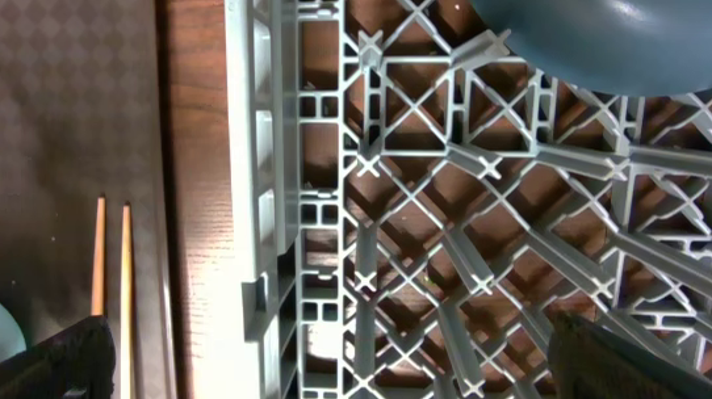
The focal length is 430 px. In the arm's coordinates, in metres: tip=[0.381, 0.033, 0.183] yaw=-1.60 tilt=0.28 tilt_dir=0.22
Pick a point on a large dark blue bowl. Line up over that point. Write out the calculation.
Large dark blue bowl: pixel (602, 26)
Spot straight below the gripper: (357, 202)
Offset right in the image: about 0.100 m
Offset up in the image: about 0.090 m
Image right, in the arm's axes = (cos(yaw), sin(yaw)) = (cos(-1.60), sin(-1.60)) = (-0.029, -1.000)
Image up, in the arm's axes = (-sin(yaw), cos(yaw)) = (1.000, -0.029)
Move = offset right * image right + offset up * image up = 0.100 * (-0.029, -1.000) + 0.090 * (1.000, -0.029) = (0.087, -0.103) m
New position = tip + move = (0.381, 0.033) + (0.087, -0.103) = (0.468, -0.070) m
Distance to move = sqrt(0.087^2 + (-0.103)^2) = 0.135 m
Lined up before the move (within 0.02 m)? 0.135 >= 0.02, so no
